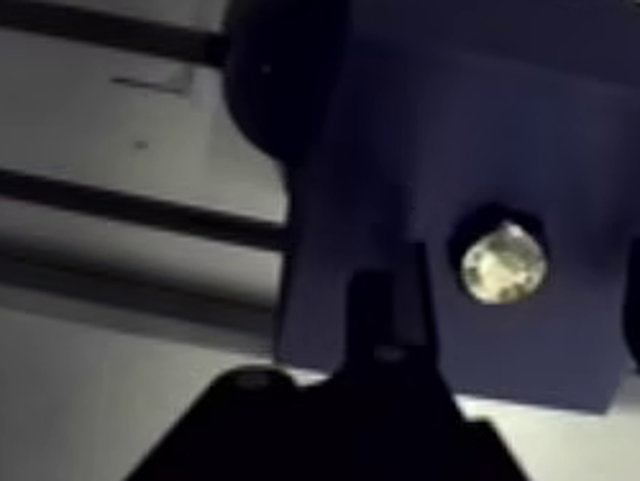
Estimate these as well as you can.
<question>In pixel coordinates where y counts downward from the top row, which of the dark blue block @ column 456, row 85 or the small metallic bolt @ column 505, row 262 has the smaller y value?</question>
<answer>the dark blue block</answer>
<question>If you crop this photo from the bottom edge upward, is the small metallic bolt @ column 505, row 262 the last of the two to be cut away, compared with the dark blue block @ column 456, row 85?</question>
<answer>no</answer>
<question>Panning which way, right or left, would carry the small metallic bolt @ column 505, row 262 out of view before it ever reaches the centre?</question>
<answer>left</answer>
